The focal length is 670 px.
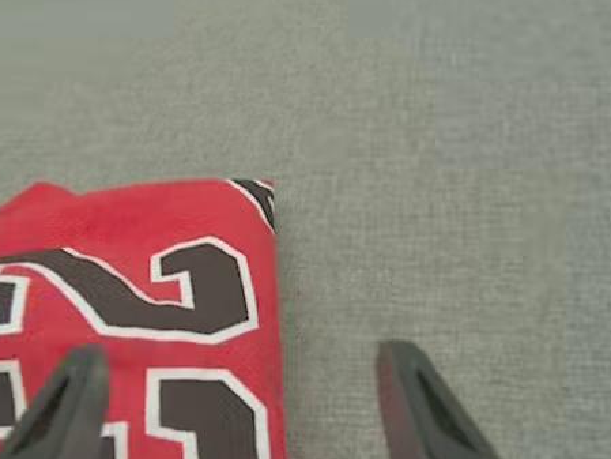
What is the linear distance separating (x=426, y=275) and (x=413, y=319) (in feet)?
0.052

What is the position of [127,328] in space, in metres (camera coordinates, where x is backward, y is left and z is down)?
(-0.145, 0.039, 0.022)

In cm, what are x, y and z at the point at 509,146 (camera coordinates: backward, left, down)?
(-22.9, -6.4, -2.6)

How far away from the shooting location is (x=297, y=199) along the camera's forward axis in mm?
222

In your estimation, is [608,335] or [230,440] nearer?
[230,440]

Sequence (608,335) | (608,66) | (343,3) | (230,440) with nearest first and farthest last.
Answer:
1. (230,440)
2. (608,335)
3. (608,66)
4. (343,3)

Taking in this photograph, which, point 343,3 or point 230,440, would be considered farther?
point 343,3

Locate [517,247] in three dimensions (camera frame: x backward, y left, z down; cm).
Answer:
(-19.9, -5.9, 0.6)

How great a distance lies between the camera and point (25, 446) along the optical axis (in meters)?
0.080

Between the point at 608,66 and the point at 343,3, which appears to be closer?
the point at 608,66

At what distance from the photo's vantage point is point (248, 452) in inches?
5.28

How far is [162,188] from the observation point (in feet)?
0.632

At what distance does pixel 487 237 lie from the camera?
0.202m

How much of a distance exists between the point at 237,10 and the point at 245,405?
0.236 metres

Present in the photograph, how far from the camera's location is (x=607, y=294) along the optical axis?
18.5 cm

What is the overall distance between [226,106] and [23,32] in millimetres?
154

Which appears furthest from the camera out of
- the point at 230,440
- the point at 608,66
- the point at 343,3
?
the point at 343,3

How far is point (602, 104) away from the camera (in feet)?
0.784

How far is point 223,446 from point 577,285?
10.7 cm

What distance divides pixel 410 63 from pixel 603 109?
0.231 feet

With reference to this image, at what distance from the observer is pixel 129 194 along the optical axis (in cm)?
19.1

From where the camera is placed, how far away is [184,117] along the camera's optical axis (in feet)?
0.865

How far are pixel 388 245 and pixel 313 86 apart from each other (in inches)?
3.54
